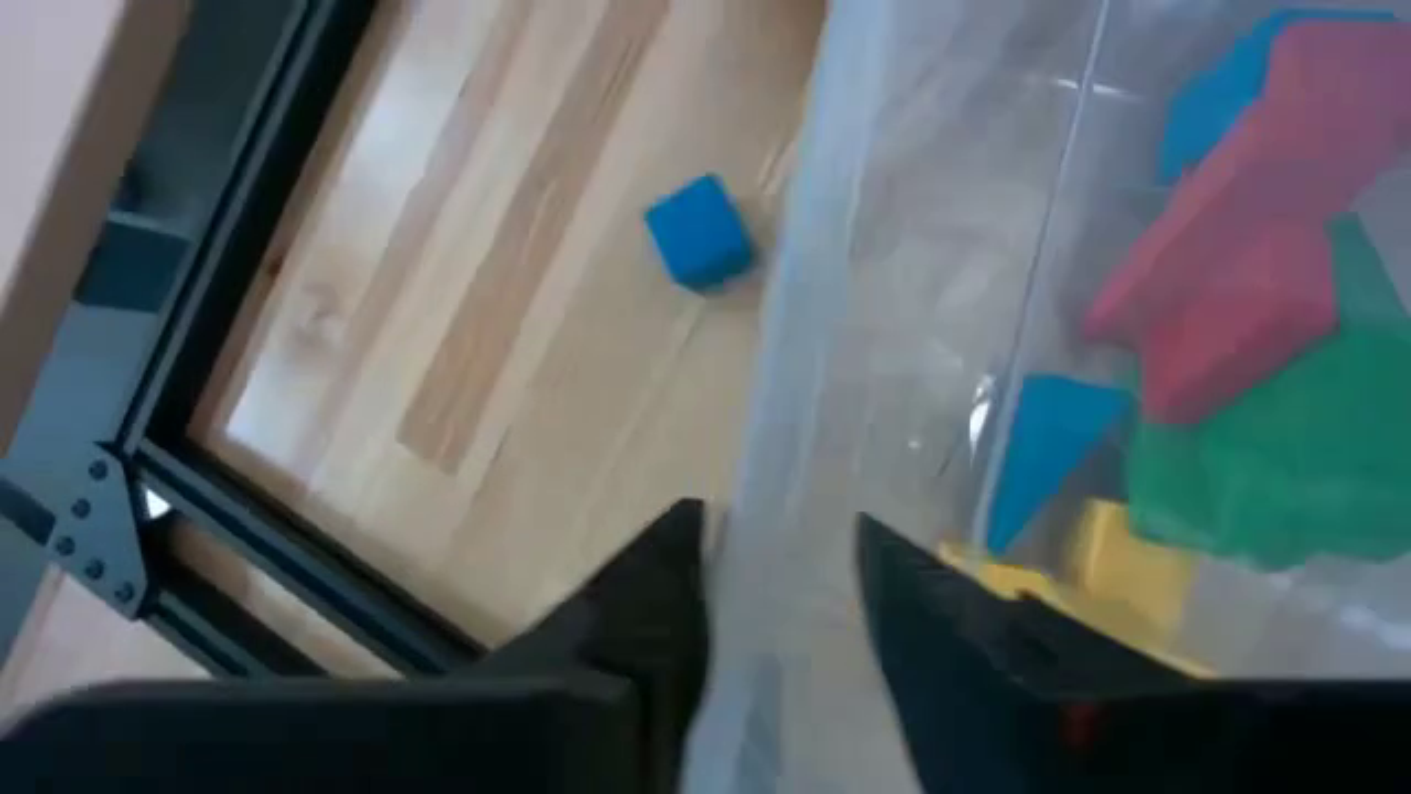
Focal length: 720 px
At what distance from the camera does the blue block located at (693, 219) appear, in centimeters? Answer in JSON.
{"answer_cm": 26}

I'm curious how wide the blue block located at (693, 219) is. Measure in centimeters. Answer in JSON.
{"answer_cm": 3}

